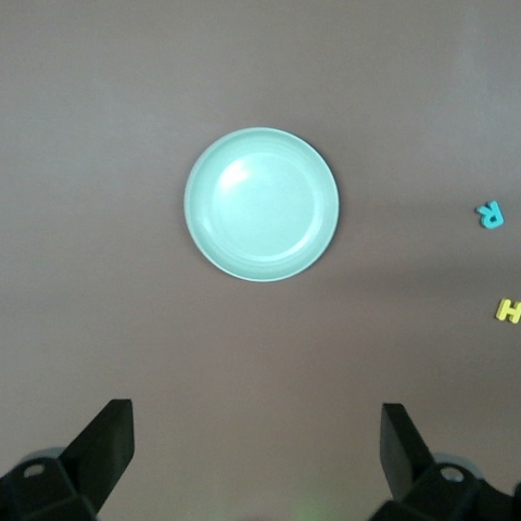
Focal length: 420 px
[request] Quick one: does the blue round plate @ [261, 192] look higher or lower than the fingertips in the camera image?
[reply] higher
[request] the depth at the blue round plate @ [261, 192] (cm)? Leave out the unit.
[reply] 56.5
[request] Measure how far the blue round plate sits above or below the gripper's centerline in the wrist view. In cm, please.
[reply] up by 12.4
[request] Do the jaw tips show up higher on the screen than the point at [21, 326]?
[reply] no
